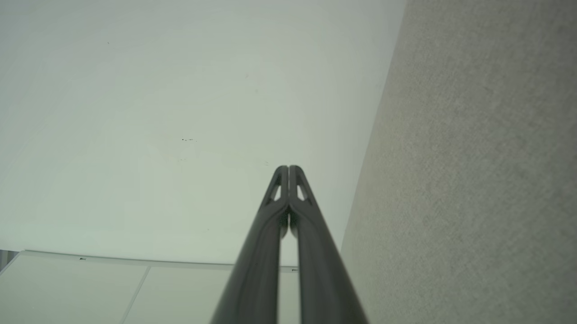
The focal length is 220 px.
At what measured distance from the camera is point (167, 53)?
533 millimetres

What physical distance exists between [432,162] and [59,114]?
0.89 metres

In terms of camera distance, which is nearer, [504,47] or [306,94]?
[504,47]

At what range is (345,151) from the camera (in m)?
0.69

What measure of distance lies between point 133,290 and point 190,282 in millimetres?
193

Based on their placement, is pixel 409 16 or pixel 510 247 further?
pixel 409 16

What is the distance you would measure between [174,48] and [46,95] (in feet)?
1.30

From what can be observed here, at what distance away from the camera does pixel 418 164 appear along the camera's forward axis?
0.24 metres

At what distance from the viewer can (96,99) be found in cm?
58.3

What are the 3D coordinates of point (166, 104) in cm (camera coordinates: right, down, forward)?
(-33.6, -14.6, 60.0)

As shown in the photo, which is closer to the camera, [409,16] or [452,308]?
[452,308]

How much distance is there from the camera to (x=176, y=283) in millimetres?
802

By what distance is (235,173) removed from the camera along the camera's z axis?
2.361 ft

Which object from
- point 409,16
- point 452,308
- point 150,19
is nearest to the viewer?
point 452,308

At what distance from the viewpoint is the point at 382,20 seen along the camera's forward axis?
492mm

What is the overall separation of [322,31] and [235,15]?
0.662 ft

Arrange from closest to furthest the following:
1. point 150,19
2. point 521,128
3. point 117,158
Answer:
point 521,128 → point 150,19 → point 117,158

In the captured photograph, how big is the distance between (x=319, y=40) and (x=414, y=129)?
371 mm

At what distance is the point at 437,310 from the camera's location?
0.20 metres

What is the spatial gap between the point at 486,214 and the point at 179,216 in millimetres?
882

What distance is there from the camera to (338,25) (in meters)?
0.50

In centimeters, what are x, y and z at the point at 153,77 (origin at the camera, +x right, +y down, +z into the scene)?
(-35.0, -20.8, 56.1)

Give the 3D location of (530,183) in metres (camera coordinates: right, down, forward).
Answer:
(0.145, 0.016, 0.125)
